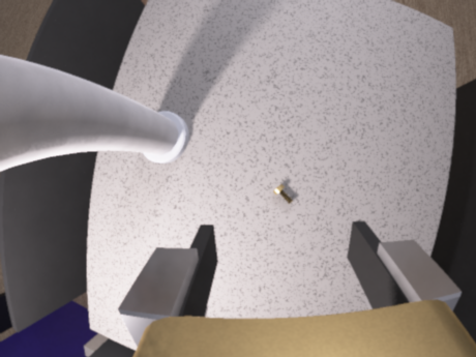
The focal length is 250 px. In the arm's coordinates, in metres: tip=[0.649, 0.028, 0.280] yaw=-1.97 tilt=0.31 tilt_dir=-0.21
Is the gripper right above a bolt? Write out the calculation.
Bolt: pixel (283, 194)
Going straight down, the gripper lands at: (279, 200)
Offset right in the image ≈ 0.005 m
Offset up in the image ≈ 0.012 m
Image right, in the arm's axes = (cos(yaw), sin(yaw)) = (cos(-1.97), sin(-1.97)) = (-0.389, -0.921)
Image up, in the arm's axes = (-sin(yaw), cos(yaw)) = (0.921, -0.389)
Move = offset right * image right + offset up * image up = 0.005 * (-0.389, -0.921) + 0.012 * (0.921, -0.389) = (0.009, -0.009) m
Goal = tip + move = (0.649, 0.028) + (0.009, -0.009) = (0.658, 0.019) m
Length of the move = sqrt(0.009^2 + (-0.009)^2) = 0.013 m
Lined up (within 0.02 m)? 0.013 < 0.02, so yes
